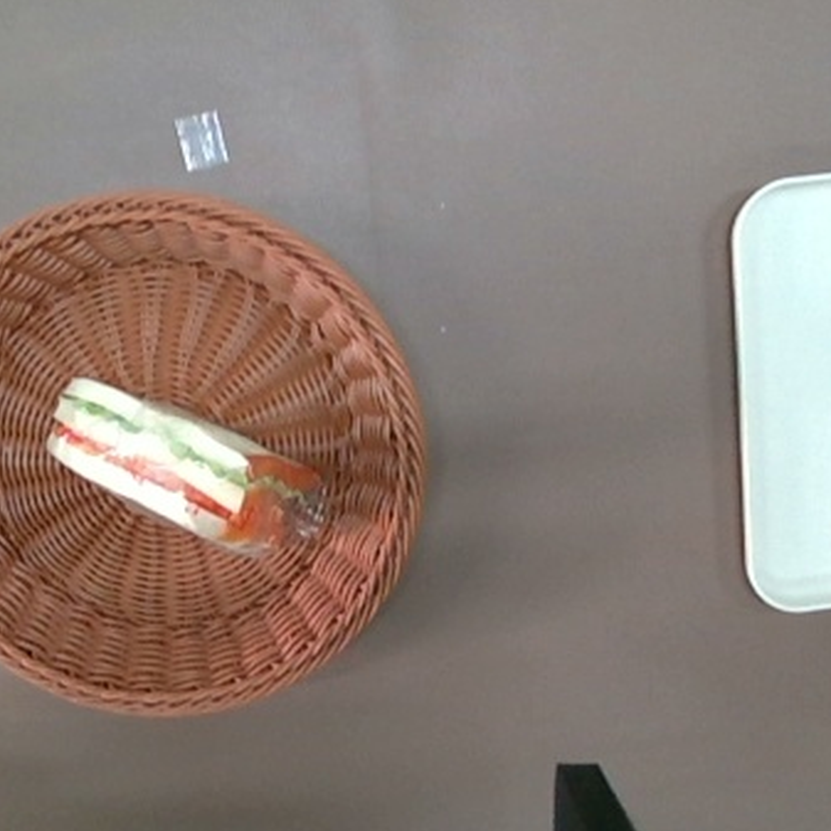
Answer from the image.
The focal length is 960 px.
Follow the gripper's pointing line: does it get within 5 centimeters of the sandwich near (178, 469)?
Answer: No
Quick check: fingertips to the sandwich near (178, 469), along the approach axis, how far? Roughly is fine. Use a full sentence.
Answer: The sandwich near (178, 469) lies ahead of the gripper tips, along the gripper axis, by 31 centimeters.
